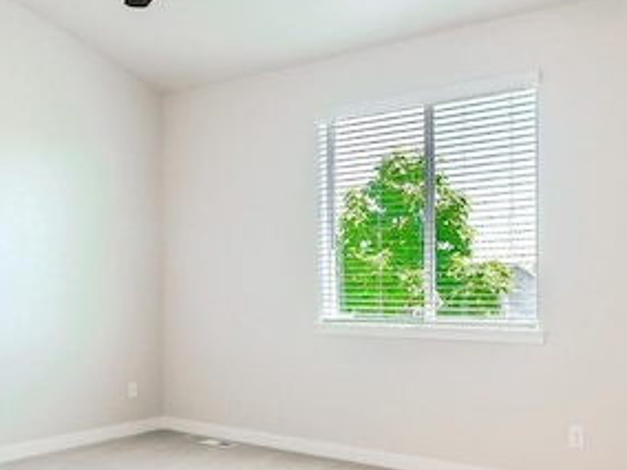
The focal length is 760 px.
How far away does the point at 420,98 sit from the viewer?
4999mm

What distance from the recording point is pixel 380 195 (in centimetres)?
517

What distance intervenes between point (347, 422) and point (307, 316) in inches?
31.6

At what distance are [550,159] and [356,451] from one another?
2225mm

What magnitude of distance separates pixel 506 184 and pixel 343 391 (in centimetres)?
173

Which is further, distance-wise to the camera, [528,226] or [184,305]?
[184,305]

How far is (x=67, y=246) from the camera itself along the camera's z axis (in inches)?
215

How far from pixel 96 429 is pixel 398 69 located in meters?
3.39

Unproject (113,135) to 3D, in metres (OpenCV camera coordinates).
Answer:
(-1.57, -0.77, 5.89)

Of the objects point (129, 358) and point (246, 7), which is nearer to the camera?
point (246, 7)

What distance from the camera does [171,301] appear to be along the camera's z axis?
242 inches

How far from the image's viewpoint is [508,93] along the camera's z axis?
469 cm

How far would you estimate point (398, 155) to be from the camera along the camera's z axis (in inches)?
200

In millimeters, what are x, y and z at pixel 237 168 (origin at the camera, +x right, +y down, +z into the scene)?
(-597, -498, 5855)

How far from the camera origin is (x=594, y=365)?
4256mm

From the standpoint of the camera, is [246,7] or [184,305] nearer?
[246,7]

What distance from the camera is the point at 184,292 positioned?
6.08 m

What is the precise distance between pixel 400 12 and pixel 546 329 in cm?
207

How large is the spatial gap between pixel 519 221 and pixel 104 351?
125 inches

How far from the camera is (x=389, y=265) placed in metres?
5.07

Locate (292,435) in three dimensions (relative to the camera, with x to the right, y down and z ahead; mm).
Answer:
(-157, 1468, 5397)
